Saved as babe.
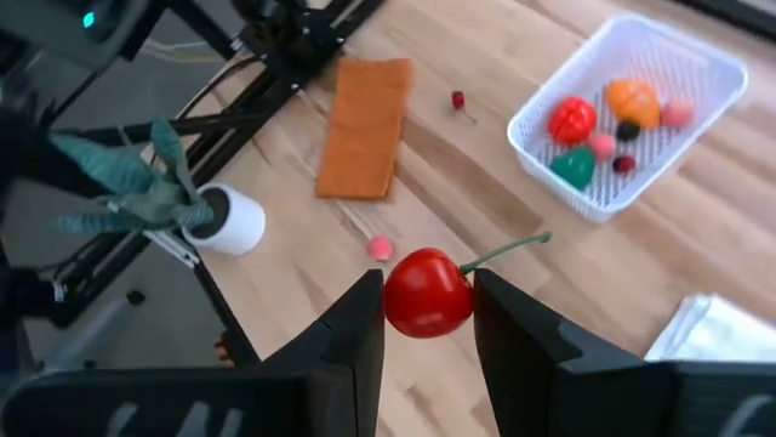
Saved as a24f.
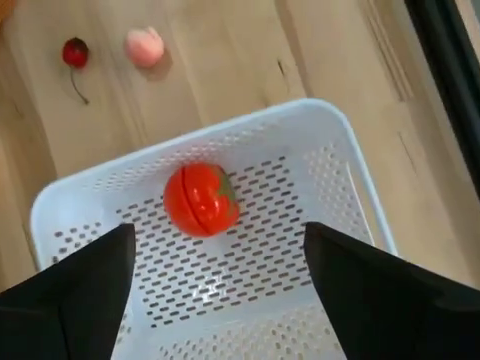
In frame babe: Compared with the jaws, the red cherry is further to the right in the image.
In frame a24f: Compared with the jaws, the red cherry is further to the left in the image.
